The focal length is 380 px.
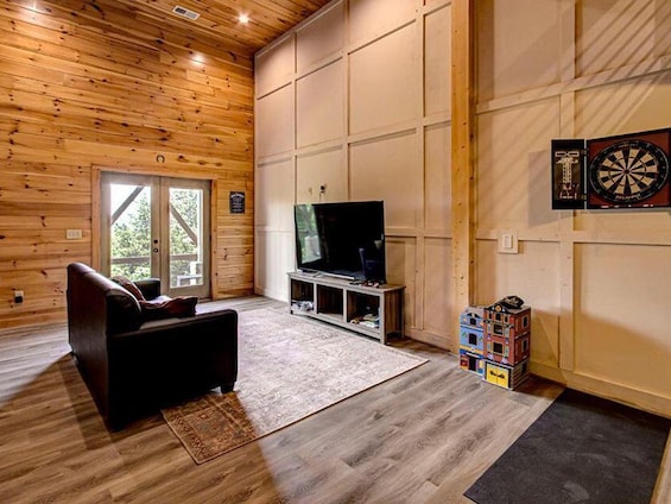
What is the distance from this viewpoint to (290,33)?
19.1 ft

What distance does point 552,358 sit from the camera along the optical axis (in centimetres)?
320

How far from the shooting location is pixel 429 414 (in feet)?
8.62

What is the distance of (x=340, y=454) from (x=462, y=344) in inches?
66.9

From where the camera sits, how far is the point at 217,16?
537 cm

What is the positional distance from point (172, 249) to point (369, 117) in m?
3.65

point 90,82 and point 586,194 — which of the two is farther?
point 90,82

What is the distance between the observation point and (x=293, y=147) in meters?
5.85

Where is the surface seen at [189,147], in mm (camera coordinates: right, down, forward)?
(-2358, -1675, 5945)

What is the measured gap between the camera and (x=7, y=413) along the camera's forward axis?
8.23 ft

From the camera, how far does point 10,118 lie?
4.49m

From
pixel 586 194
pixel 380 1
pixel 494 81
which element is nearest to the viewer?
pixel 586 194

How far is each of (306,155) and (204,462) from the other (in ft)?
14.5

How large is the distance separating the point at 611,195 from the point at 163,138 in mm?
5626

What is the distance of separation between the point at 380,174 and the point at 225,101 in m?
3.42

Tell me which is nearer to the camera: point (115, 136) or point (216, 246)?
point (115, 136)

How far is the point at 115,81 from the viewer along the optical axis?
5.22m

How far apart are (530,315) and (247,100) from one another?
18.5 feet

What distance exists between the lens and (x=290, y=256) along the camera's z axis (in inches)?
238

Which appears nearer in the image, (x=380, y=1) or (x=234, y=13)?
(x=380, y=1)

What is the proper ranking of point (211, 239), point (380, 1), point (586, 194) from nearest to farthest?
point (586, 194), point (380, 1), point (211, 239)

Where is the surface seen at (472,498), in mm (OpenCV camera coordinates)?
(656, 1189, 1841)

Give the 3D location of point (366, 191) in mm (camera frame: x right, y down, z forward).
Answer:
(380, -752, 4720)
